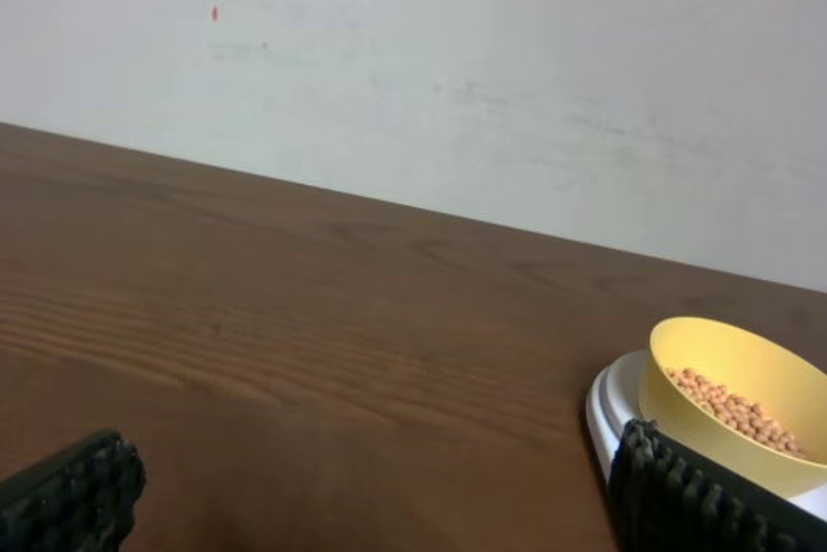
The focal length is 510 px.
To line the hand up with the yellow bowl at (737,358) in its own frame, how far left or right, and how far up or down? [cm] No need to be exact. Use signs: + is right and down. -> 24, 12
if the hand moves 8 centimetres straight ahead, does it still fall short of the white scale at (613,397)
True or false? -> true
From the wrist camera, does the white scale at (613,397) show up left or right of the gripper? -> right
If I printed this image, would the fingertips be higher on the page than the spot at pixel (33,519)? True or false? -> true
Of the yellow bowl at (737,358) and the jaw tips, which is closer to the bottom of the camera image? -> the jaw tips
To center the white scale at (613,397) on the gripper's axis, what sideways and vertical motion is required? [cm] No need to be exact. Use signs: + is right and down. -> 15, 14
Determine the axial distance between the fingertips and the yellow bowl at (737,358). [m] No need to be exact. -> 0.21
